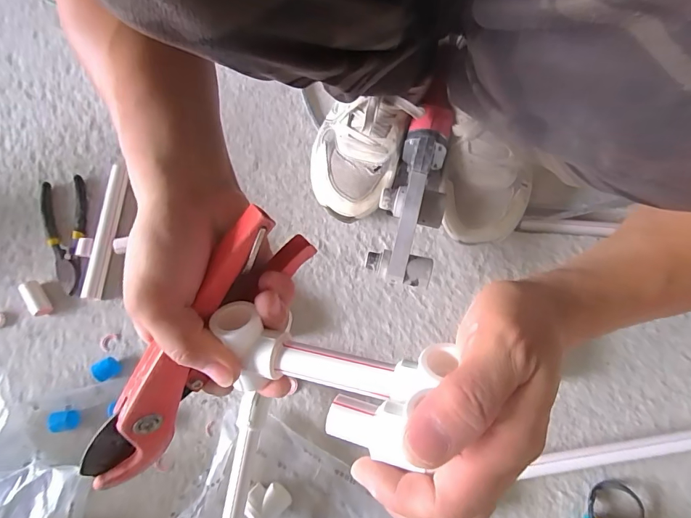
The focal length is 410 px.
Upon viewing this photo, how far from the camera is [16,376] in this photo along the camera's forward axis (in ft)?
1.705

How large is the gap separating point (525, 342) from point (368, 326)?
33.9 centimetres

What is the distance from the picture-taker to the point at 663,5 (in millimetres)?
107

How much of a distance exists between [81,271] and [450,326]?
470 millimetres

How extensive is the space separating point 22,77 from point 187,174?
575 millimetres

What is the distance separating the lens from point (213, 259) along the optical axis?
249mm

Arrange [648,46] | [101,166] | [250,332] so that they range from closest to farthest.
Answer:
1. [648,46]
2. [250,332]
3. [101,166]

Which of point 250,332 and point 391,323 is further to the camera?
point 391,323

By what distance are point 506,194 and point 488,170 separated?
0.036 meters

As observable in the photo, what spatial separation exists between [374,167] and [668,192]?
0.374m

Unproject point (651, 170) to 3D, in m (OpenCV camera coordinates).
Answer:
(0.109, -0.031, 0.138)

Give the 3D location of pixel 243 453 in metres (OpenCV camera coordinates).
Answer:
(-0.102, 0.198, 0.426)

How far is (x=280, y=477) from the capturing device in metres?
0.473

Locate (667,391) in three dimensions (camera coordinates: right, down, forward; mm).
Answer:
(381, 157, 458)

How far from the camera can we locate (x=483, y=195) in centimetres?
47.4

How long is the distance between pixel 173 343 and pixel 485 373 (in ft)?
0.533

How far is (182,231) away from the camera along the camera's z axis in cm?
23.7

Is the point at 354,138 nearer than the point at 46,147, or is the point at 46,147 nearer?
the point at 354,138

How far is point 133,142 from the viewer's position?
0.273 meters

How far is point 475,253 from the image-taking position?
51.9cm

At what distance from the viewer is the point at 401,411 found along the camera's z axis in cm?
19.9

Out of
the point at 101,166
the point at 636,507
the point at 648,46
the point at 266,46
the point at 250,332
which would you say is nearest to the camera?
the point at 648,46

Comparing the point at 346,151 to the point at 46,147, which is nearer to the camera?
the point at 346,151
